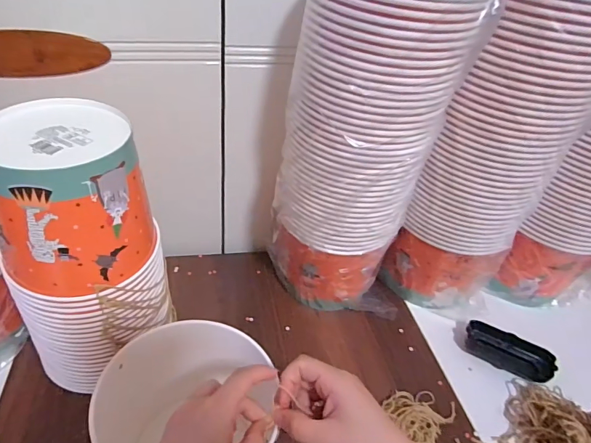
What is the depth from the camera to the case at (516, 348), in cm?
56.4
